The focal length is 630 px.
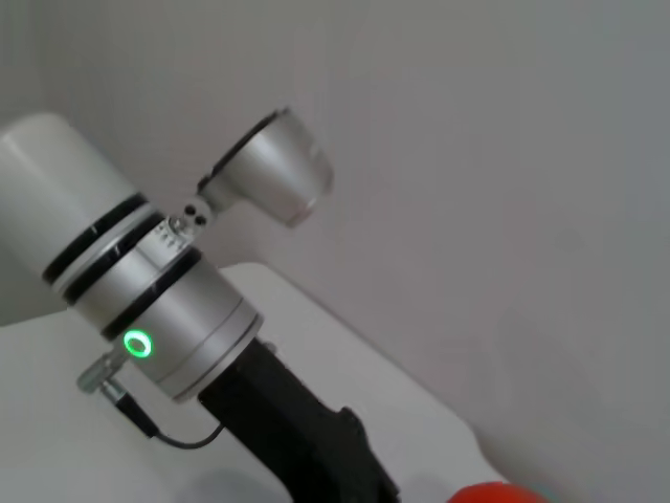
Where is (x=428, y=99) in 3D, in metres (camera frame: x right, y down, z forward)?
(0.084, -0.149, 0.616)

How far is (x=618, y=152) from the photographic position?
20.59 inches

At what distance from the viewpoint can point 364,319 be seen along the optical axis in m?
0.758

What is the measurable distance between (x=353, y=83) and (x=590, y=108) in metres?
0.243

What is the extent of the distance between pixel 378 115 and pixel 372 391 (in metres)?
0.293

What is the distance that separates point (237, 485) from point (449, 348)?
279 mm

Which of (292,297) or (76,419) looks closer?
(76,419)

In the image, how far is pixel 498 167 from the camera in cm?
59.4

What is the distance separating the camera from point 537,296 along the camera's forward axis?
0.607 m

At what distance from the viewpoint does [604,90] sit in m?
0.515

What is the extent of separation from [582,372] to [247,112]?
0.481m

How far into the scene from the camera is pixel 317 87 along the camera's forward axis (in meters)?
0.692

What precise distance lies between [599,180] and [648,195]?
0.132 ft

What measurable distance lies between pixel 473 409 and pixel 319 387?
168 millimetres

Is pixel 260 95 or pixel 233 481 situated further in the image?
pixel 260 95

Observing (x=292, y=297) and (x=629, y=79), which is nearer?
(x=629, y=79)

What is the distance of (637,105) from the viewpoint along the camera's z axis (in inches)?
19.82

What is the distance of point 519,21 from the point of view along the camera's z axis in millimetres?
540

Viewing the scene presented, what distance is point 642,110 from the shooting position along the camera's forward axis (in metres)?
0.502

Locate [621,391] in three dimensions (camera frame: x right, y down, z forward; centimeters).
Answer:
(24.7, 12.3, 56.7)

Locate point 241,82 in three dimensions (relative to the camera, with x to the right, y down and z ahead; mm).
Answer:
(-121, -205, 764)
